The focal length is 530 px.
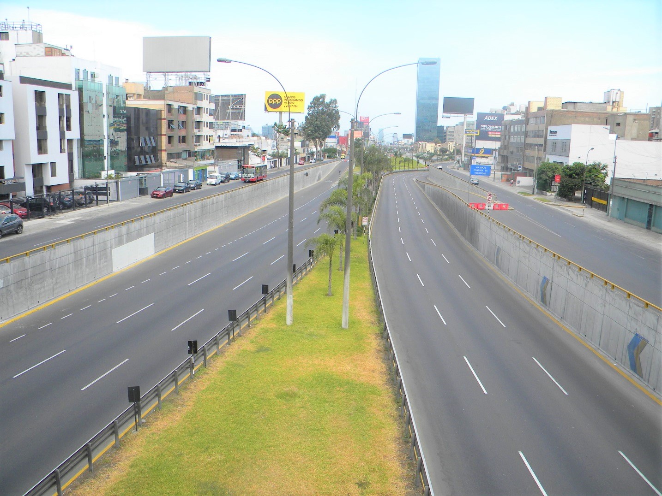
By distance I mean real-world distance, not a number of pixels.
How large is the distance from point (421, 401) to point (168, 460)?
793 cm

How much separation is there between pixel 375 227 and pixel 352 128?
31.4 meters

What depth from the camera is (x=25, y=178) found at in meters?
53.5

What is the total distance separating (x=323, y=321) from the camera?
83.1 feet

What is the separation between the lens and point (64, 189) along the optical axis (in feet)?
198

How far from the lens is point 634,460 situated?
45.4 ft

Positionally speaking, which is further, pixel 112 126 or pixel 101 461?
pixel 112 126

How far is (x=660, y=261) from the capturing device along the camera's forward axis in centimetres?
3909

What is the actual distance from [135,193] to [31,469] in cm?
5555

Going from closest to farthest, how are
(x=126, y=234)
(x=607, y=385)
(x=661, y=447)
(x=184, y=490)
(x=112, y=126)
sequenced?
(x=184, y=490), (x=661, y=447), (x=607, y=385), (x=126, y=234), (x=112, y=126)

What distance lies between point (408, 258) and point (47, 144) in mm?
40939

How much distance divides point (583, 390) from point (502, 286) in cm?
1443

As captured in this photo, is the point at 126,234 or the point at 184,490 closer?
the point at 184,490

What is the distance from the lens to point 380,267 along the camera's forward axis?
37.4 meters

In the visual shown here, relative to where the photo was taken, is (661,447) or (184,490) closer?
(184,490)

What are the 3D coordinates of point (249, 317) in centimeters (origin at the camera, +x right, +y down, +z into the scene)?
(-375, 320, 2445)

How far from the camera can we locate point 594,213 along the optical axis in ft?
214

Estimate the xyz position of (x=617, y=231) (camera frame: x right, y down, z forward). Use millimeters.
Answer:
(28016, -1600, 51906)

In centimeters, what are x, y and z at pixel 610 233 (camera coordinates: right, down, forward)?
(2677, -144, 5100)

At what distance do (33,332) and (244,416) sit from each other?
12769 mm

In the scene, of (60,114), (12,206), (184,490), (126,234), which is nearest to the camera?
(184,490)

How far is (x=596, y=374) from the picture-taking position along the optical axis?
19422mm

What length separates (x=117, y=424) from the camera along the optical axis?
13891 mm
